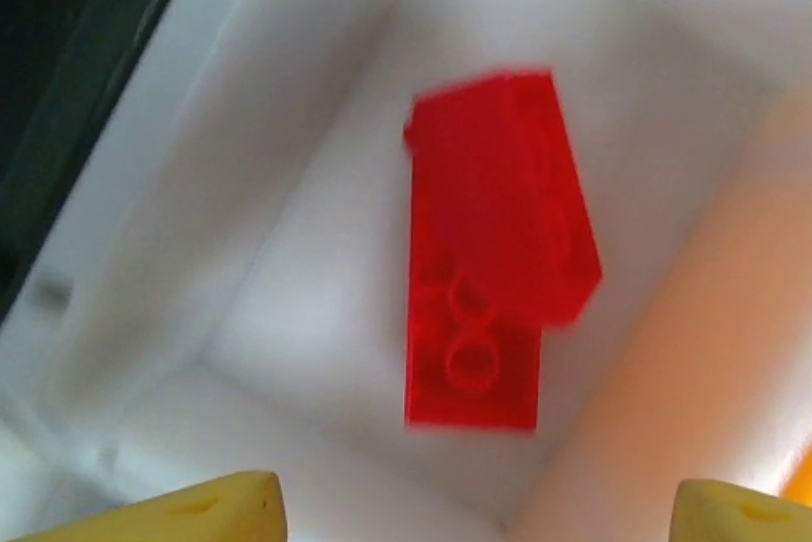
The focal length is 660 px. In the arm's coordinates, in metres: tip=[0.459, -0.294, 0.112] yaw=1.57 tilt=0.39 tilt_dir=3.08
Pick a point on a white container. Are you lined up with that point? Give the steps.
White container: pixel (685, 246)
Going straight down, the gripper lands at: (471, 393)
Error right in the picture ≈ 0.057 m
Error up in the picture ≈ 0.034 m
Picture right, in the arm's axes = (cos(yaw), sin(yaw)) = (cos(1.57), sin(1.57)) = (0.001, 1.000)
Picture up, in the arm's axes = (-sin(yaw), cos(yaw)) = (-1.000, 0.001)
Move = error right * picture right + error up * picture up = 0.057 * (0.001, 1.000) + 0.034 * (-1.000, 0.001) = (-0.034, 0.057) m
Target = tip + move = (0.459, -0.294) + (-0.034, 0.057) = (0.425, -0.237) m
Length of the move = sqrt((-0.034)^2 + 0.057^2) = 0.066 m
Lined up (within 0.02 m)? 0.066 >= 0.02, so no
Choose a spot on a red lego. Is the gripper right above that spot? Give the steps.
Red lego: pixel (493, 265)
Going straight down, the gripper lands at: (471, 393)
Error right in the picture ≈ 0.005 m
Error up in the picture ≈ 0.031 m
Picture right, in the arm's axes = (cos(yaw), sin(yaw)) = (cos(1.57), sin(1.57)) = (0.001, 1.000)
Picture up, in the arm's axes = (-sin(yaw), cos(yaw)) = (-1.000, 0.001)
Move = error right * picture right + error up * picture up = 0.005 * (0.001, 1.000) + 0.031 * (-1.000, 0.001) = (-0.031, 0.005) m
Target = tip + move = (0.459, -0.294) + (-0.031, 0.005) = (0.428, -0.289) m
Length of the move = sqrt((-0.031)^2 + 0.005^2) = 0.031 m
Lined up (within 0.02 m)? 0.031 >= 0.02, so no
